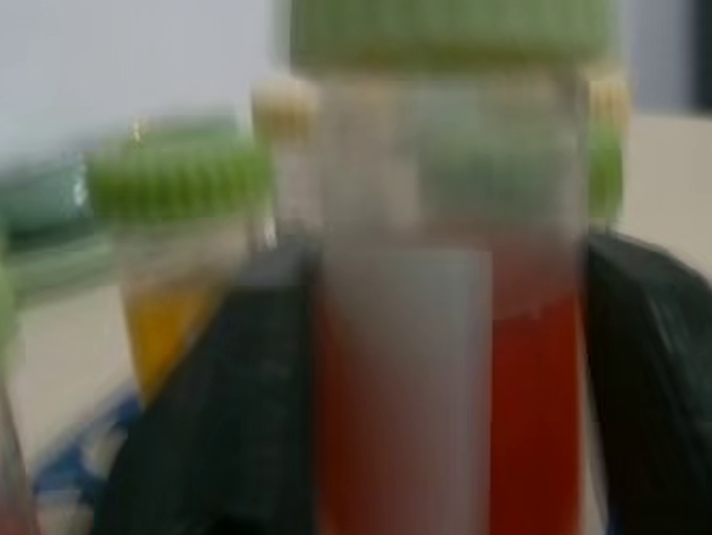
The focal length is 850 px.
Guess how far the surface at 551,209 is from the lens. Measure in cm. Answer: 8.7 centimeters
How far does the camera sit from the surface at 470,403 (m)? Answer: 0.089 meters
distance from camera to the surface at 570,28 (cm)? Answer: 8.0 centimeters
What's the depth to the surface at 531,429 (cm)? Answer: 9.1 centimeters
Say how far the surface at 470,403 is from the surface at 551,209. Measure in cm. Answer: 2.2 centimeters
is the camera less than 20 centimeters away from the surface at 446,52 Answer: yep
